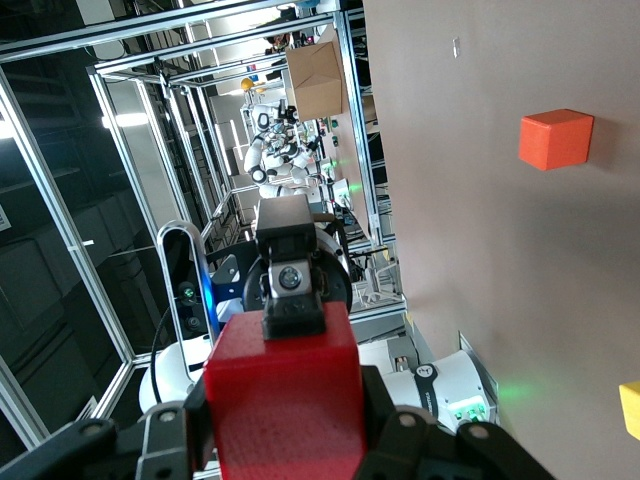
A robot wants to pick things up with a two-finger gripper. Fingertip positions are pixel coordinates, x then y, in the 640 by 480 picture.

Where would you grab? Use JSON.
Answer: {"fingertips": [[557, 176], [560, 95]]}

